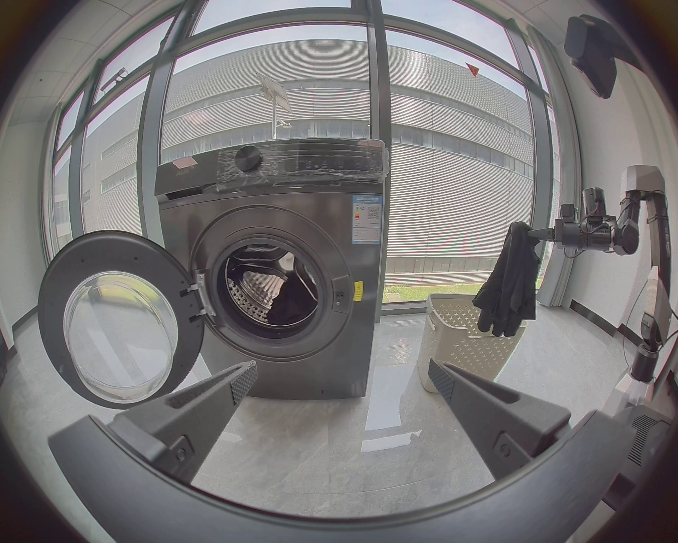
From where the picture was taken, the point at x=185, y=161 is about 32.6 centimeters away.
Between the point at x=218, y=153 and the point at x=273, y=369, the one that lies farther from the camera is the point at x=273, y=369.
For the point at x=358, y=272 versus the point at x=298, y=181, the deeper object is the point at x=358, y=272.
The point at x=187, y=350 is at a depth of 39.5 centimeters.
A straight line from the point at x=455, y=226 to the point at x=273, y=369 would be 126.5 centimeters long.
